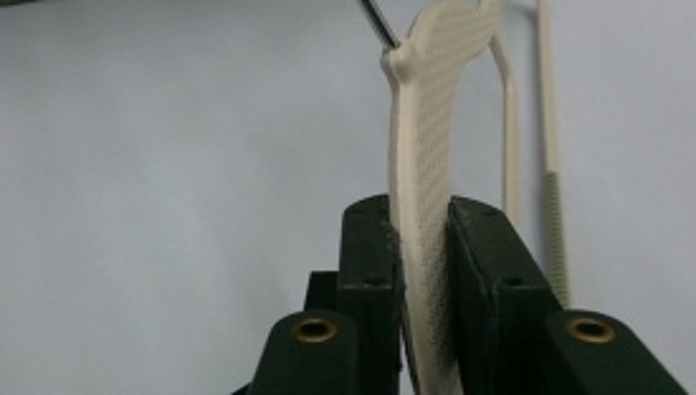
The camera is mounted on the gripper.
**Depth reading at point (x=178, y=231), in cm?**
19.3 cm

**How far does point (x=601, y=249) lie from the point of view of this shot, in cm?**
20.5 cm

**What's the additional depth of point (x=163, y=56) compared with point (x=411, y=64), in cm?**
15.0 cm

**camera to point (x=646, y=36) distance pls
[cm]**
29.8 cm

**Camera distance of point (x=132, y=102), in cm?**
23.0 cm

**What is the true 3D distance from point (x=132, y=102) to point (x=411, y=64), in cm?**
16.5 cm

